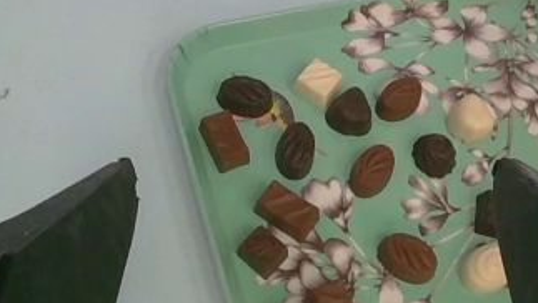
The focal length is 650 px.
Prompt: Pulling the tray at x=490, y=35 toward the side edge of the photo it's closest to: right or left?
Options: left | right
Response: right

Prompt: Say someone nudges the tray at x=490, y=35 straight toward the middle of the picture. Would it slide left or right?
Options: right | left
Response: left

